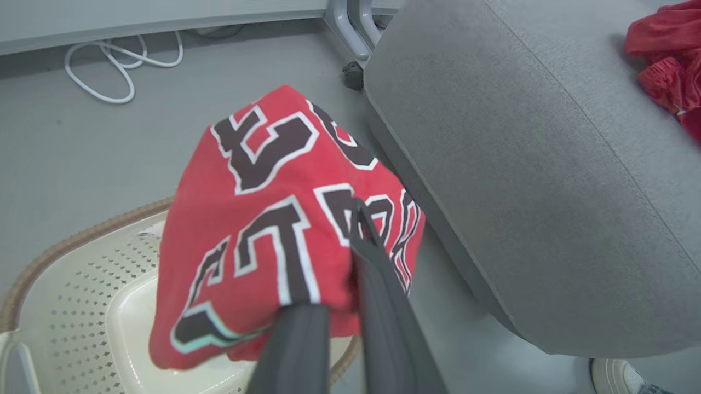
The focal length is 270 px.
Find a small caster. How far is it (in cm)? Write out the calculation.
Location: (351, 70)
Edge pixels: (352, 62), (352, 88)
Size in pixels = 88 - 62 = 26 px
Actual size ~ 6.0 cm
Distance = focal length * actual size / size in pixels = 270 * 6.0 / 26 = 62.3 cm
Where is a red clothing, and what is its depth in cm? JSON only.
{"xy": [256, 252], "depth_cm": 7.1}
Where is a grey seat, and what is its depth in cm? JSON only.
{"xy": [546, 163], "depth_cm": 28.8}
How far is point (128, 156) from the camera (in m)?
0.42
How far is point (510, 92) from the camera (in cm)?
29.9
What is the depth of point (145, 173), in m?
0.42
